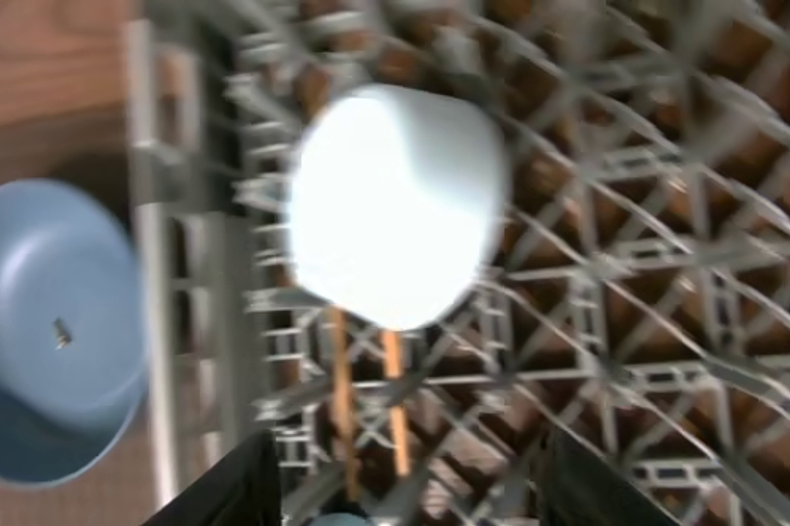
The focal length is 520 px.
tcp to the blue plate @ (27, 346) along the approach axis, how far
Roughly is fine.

0.26 metres

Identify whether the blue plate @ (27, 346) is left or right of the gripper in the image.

left

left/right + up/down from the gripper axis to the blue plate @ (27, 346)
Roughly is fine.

left 0.29 metres, down 0.14 metres

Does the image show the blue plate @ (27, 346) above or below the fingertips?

above

